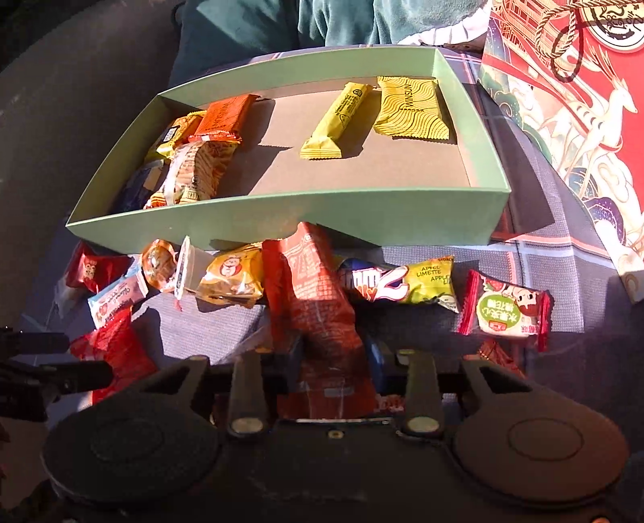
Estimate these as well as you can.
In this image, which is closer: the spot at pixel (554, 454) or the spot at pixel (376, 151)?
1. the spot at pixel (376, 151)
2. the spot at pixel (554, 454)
2.
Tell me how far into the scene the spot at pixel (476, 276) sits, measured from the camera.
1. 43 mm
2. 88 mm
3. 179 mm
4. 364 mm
3.
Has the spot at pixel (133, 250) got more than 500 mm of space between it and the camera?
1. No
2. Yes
1.
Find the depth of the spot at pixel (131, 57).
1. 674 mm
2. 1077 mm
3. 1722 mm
1.
